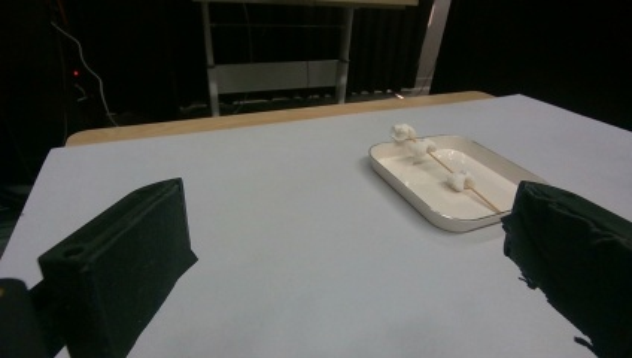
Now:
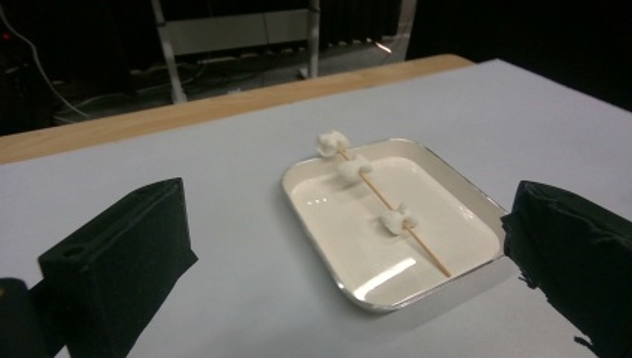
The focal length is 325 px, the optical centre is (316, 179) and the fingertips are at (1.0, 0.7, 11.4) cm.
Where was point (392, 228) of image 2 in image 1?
[457, 185]
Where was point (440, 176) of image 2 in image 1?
[487, 160]
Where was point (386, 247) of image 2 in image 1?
[453, 198]
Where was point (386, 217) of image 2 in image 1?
[452, 176]
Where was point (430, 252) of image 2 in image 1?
[488, 202]
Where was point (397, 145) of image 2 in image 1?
[448, 140]
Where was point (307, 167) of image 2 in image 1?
[386, 147]
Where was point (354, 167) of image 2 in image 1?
[423, 146]
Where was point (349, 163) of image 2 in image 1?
[420, 143]
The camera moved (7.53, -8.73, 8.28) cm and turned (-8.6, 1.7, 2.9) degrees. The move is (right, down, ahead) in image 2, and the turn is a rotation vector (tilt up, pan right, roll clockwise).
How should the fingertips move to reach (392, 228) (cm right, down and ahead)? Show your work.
Match in image 1: (457, 185)
Lens distortion: small
Without the rotation = (457, 185) rotated by (8.6, -1.7, -2.9) degrees = (446, 129)
Disparity in y = 129 - 228 = -99 px
Pixels from centre = 129 - 179 = -50 px
Depth = (focal length * move down - pixels from centre * move ahead) / disparity = (325 * (-8.73) - (-50) * 8.28) / (-99) = (-2837.25 - (-414)) / (-99) = -2423.25 / (-99) = 24.5 cm
Right of the camera = (x - centre x) * depth / focal length = (392 - 316) * 24.5 / 325 = 5.7 cm
Down from the camera = (y - centre y) * depth / focal length = (228 - 179) * 24.5 / 325 = 3.7 cm
From the fingertips = (right, down, depth) - fingertips = (5.7, 3.7, 24.5) - (1.0, 0.7, 11.4) = (4.7, 3.0, 13.1) cm
Between the fingers? no
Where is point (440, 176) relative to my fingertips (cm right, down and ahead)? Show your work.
Match in image 1: (487, 160)
Lens distortion: small
Without the rotation = (487, 160) rotated by (8.6, -1.7, -2.9) degrees = (476, 102)
Disparity in y = 102 - 176 = -74 px
Pixels from centre = 102 - 179 = -77 px
Depth = (focal length * move down - pixels from centre * move ahead) / disparity = (325 * (-8.73) - (-77) * 8.28) / (-74) = (-2837.25 - (-637.56)) / (-74) = -2199.69 / (-74) = 29.7 cm
Right of the camera = (x - centre x) * depth / focal length = (440 - 316) * 29.7 / 325 = 11.3 cm
Down from the camera = (y - centre y) * depth / focal length = (176 - 179) * 29.7 / 325 = -0.3 cm
From the fingertips = (right, down, depth) - fingertips = (11.3, -0.3, 29.7) - (1.0, 0.7, 11.4) = (10.3, -1.0, 18.3) cm
Between the fingers? no
